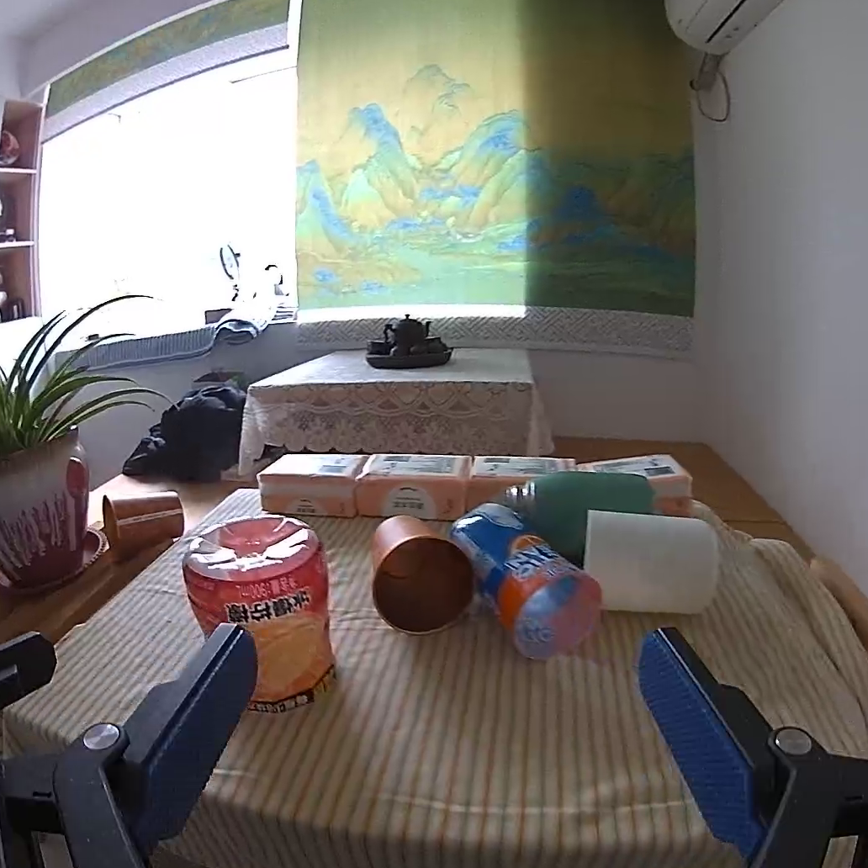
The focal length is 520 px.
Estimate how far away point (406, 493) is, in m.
0.522
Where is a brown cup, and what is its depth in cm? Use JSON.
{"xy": [421, 571], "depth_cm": 35.8}
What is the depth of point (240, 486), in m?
1.442
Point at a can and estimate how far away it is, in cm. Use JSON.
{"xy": [528, 575], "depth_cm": 31.7}
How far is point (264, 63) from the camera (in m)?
1.903
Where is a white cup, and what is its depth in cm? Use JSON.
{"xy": [649, 560], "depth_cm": 33.9}
